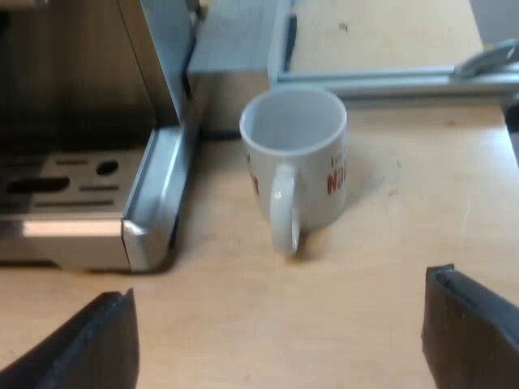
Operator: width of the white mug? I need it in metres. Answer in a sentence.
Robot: The white mug is roughly 0.075 m across.
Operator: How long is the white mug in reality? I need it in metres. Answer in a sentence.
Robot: The estimate for the length of the white mug is 0.119 m.
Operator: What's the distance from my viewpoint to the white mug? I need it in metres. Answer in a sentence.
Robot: Measured from the camera, the white mug is 0.424 m away.
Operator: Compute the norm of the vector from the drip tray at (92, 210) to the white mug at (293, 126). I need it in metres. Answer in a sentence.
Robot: The drip tray at (92, 210) and the white mug at (293, 126) are 0.177 m apart.
